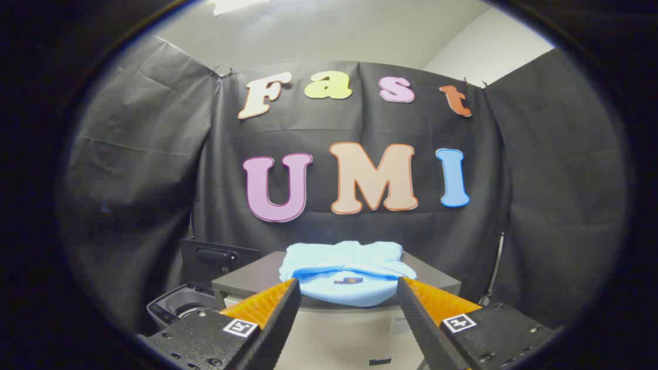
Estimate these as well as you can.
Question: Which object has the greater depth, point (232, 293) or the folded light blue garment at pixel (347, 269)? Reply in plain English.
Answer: It would be the folded light blue garment at pixel (347, 269).

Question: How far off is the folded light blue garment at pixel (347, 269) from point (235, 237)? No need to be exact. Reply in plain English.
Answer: Around 58 cm, point to point.

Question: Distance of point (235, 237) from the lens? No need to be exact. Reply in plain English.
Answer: I'd say 67 cm.

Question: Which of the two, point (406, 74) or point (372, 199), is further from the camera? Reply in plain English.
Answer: point (406, 74)

